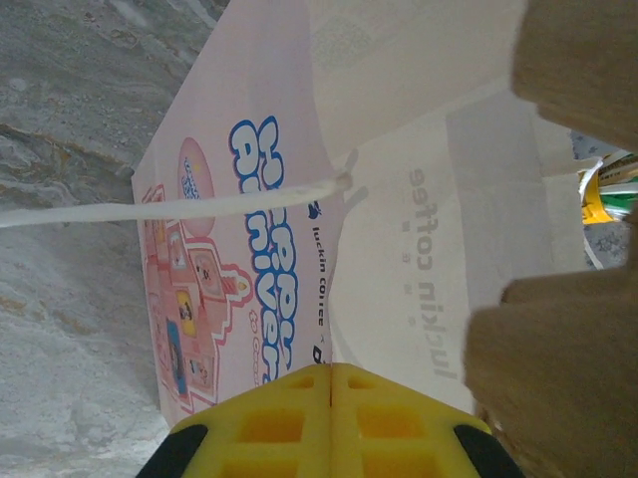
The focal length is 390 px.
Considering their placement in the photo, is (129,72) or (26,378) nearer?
(26,378)

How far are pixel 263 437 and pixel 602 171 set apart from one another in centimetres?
60.0

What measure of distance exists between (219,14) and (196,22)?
0.027 m

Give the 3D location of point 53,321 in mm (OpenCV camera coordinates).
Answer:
(-212, 64, 304)

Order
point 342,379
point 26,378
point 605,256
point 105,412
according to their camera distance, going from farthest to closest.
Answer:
point 605,256
point 105,412
point 26,378
point 342,379

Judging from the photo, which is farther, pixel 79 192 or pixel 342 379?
pixel 79 192

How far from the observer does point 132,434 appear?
0.324m

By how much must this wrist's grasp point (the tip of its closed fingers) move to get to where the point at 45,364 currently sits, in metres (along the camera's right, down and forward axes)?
(-0.217, 0.062, 0.206)

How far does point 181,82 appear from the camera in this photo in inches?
14.55

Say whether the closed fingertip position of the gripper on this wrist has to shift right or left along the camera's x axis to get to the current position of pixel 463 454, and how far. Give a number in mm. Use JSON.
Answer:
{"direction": "right", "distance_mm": 18}

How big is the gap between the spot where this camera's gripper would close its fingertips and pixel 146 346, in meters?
0.289

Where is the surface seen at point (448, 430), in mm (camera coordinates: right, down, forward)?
(19, 30, 61)

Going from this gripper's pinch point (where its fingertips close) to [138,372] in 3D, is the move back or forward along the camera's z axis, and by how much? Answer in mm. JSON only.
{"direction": "forward", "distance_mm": 236}

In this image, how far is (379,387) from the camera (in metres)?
0.076

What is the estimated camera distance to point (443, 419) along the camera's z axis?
64 mm

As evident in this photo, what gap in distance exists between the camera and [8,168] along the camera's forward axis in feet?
0.979

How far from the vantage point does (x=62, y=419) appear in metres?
0.301

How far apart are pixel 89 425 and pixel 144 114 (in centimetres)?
26.7

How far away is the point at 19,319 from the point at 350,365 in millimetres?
316

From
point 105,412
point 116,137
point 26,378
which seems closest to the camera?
point 26,378

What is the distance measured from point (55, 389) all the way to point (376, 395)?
0.328 meters

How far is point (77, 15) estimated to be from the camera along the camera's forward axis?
1.083 feet

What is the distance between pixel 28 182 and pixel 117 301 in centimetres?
11.5

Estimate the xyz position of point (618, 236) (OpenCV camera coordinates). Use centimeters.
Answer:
(50.4, -0.5, 66.2)

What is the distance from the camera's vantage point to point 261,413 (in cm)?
7.0

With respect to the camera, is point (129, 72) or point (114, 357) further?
point (129, 72)

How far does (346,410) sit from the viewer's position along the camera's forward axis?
6.7 cm
